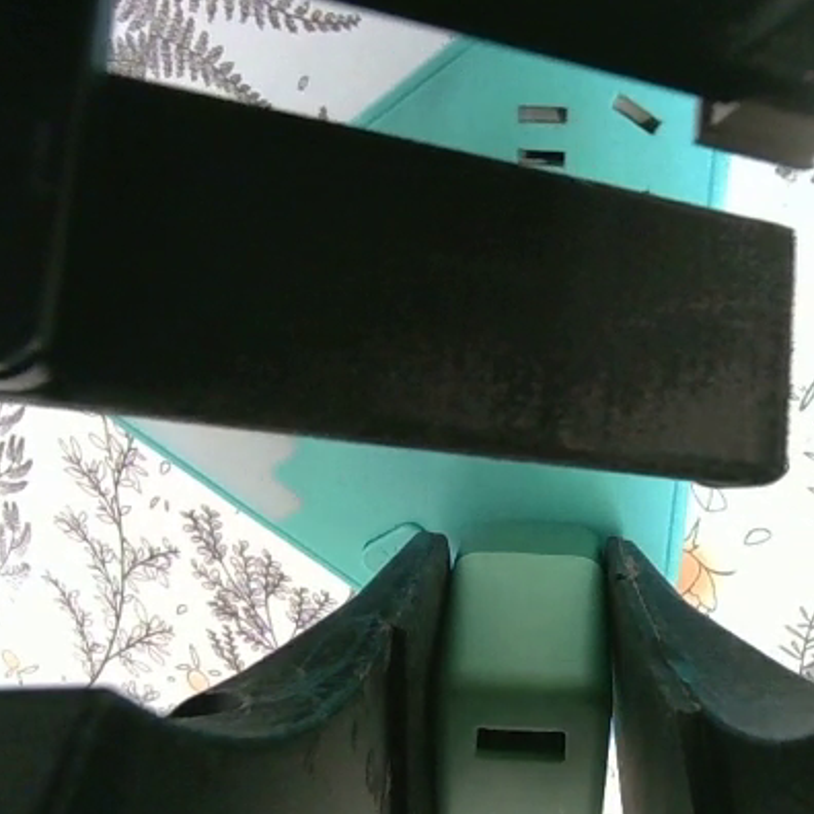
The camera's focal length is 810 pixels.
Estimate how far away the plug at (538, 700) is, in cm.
11.2
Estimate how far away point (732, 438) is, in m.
0.063
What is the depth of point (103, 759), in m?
0.039
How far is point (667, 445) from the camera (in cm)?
6.2
